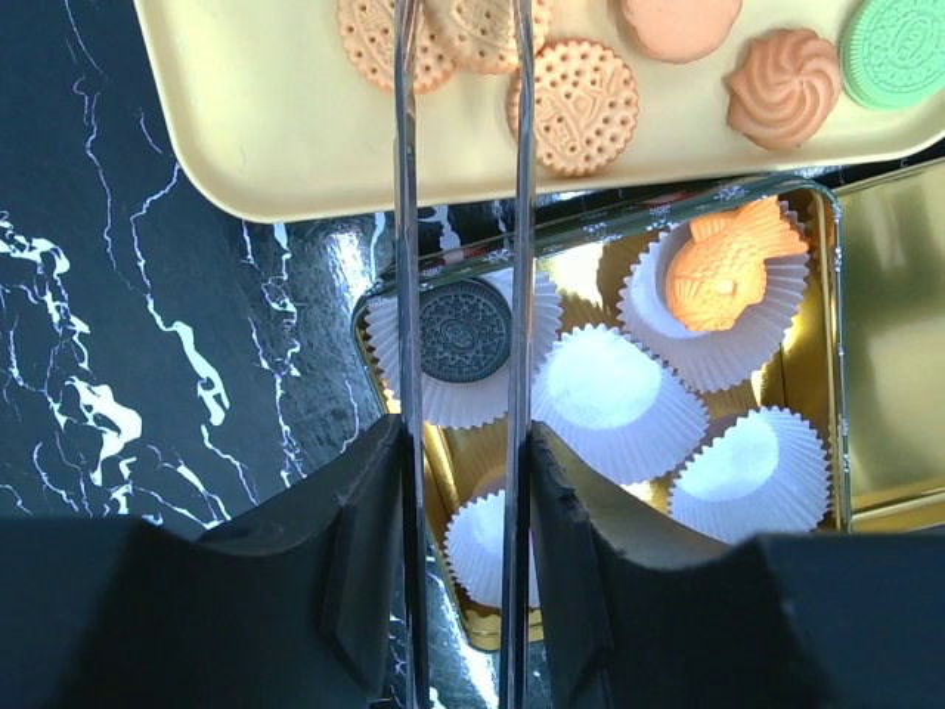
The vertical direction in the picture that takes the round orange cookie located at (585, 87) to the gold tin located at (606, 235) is down.
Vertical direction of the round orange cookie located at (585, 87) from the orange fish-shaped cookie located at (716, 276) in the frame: up
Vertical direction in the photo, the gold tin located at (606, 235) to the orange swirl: up.
